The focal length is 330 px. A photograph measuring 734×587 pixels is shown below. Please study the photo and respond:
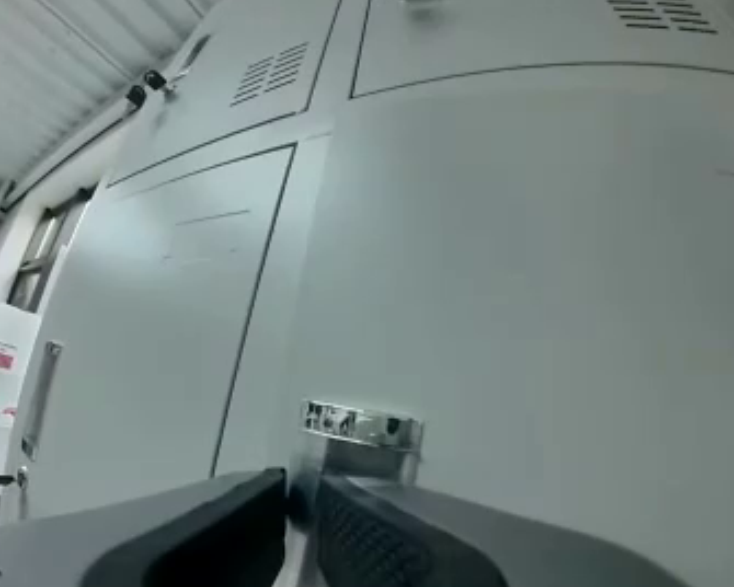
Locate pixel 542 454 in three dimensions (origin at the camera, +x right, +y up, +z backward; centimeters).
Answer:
(5.6, -4.9, -9.3)

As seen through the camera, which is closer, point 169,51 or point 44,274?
point 169,51

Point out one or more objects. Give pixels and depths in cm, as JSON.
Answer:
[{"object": "chrome handle", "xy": [364, 426], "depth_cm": 11.3}]

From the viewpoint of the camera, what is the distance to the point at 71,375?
18.6 centimetres

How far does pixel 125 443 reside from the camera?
5.69 inches

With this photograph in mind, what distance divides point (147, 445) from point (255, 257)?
0.381 ft

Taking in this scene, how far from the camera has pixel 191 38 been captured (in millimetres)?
399

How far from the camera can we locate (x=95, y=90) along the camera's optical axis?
1.592 metres

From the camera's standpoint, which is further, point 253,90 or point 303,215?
point 253,90

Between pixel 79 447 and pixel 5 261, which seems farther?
pixel 5 261

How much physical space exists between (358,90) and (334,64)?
0.047 metres

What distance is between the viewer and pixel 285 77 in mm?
228

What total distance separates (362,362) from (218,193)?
0.150 metres

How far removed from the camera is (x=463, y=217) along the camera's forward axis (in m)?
0.143

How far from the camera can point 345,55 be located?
0.212 m

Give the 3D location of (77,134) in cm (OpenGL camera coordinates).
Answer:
(-201.5, 119.6, -171.0)

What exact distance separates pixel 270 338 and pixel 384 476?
0.074 meters

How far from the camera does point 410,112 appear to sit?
0.167 m
